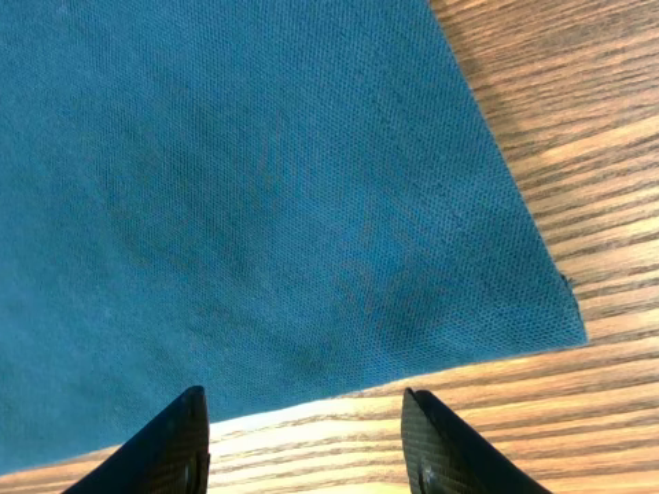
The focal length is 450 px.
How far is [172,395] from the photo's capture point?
0.17m

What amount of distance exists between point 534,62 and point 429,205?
0.143 feet

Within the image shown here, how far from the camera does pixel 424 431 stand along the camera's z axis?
81 millimetres

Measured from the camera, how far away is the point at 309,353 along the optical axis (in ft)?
0.49

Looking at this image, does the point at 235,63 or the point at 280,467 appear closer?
the point at 235,63

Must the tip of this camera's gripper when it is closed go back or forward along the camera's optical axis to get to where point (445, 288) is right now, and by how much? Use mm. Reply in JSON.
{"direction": "forward", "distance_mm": 33}

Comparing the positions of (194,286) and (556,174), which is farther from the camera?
(194,286)

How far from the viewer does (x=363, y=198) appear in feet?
0.43

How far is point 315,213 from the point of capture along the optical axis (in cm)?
13.6

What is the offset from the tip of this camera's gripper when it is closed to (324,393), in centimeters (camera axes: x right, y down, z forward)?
(0.2, 1.4, 5.5)

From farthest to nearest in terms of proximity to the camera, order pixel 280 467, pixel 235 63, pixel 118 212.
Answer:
pixel 280 467 > pixel 118 212 > pixel 235 63

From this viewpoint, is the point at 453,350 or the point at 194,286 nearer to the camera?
the point at 453,350

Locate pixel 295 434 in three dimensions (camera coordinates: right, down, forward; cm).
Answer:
(-1.3, 7.1, 16.8)

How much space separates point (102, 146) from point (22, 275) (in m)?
0.07

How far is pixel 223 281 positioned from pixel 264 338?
24mm

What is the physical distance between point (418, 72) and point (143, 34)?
0.08 metres

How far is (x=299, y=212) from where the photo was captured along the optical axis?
137mm

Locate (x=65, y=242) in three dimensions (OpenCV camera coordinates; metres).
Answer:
(-0.100, -0.002, 0.164)

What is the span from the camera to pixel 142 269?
0.16m

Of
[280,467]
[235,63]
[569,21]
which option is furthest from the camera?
[280,467]

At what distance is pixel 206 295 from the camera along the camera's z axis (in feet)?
0.51

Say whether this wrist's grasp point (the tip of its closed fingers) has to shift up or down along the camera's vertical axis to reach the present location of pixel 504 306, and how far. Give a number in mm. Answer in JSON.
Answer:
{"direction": "up", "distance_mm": 18}

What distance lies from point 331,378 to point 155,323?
0.07 metres

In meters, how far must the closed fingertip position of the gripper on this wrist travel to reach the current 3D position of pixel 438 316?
0.05

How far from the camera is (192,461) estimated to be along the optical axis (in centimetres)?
7.9

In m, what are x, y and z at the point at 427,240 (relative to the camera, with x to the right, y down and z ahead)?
(0.028, -0.002, 0.128)

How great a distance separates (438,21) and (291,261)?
0.259 ft
